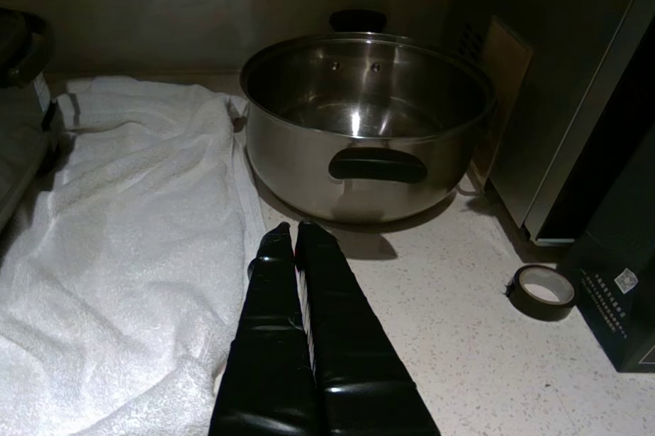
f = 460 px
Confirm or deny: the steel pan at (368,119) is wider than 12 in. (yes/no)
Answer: No
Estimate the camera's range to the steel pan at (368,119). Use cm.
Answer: I'd estimate 55 cm.
